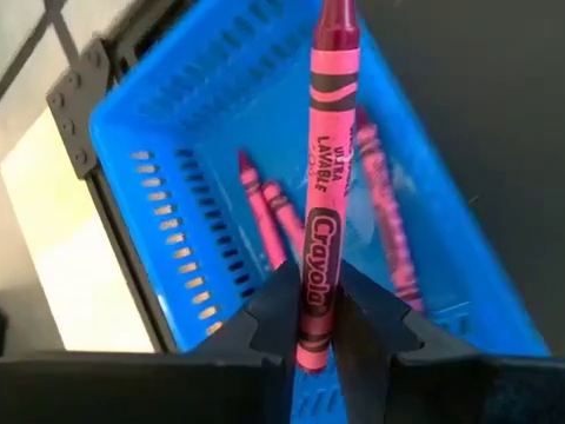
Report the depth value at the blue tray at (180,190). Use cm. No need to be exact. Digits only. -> 18
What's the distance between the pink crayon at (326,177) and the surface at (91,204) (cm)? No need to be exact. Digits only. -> 23
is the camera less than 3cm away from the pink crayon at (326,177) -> no
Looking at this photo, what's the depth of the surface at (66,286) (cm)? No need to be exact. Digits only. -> 28
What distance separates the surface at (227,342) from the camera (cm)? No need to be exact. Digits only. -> 6
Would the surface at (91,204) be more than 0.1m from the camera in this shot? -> yes
